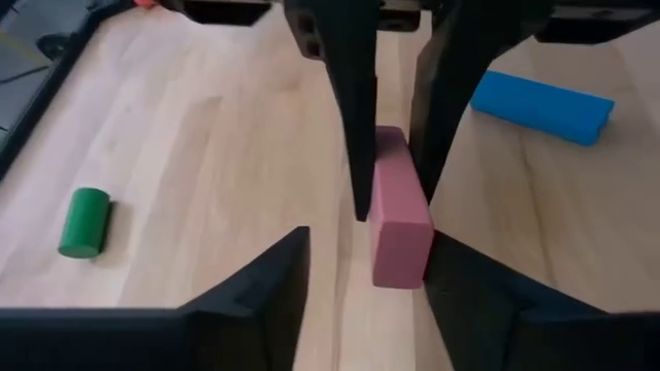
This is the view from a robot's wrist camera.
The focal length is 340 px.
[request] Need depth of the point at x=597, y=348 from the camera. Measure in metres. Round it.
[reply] 0.04 m.
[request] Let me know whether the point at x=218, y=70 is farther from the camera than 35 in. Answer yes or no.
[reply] No.
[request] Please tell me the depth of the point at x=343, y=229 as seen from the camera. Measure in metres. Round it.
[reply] 0.23 m.
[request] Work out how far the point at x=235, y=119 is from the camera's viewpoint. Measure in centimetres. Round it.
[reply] 33 cm.
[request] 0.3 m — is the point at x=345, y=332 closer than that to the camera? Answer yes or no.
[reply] Yes.
